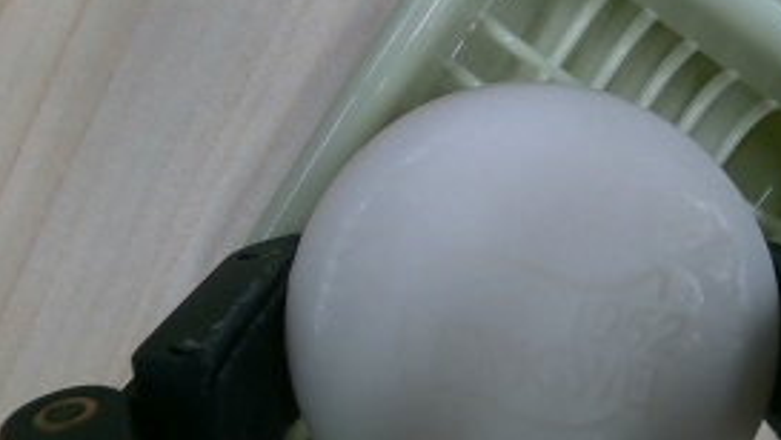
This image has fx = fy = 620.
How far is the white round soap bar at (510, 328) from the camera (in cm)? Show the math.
True size ≈ 6.1 cm
Endpoints: (287, 328), (776, 328)
Apparent size = 776 - 287 = 489 px
Distance = focal length × true size / apparent size = 620 × 6.1 / 489 = 7.7 cm
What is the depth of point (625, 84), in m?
0.115
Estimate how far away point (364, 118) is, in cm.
9.7
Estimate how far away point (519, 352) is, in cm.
7.3
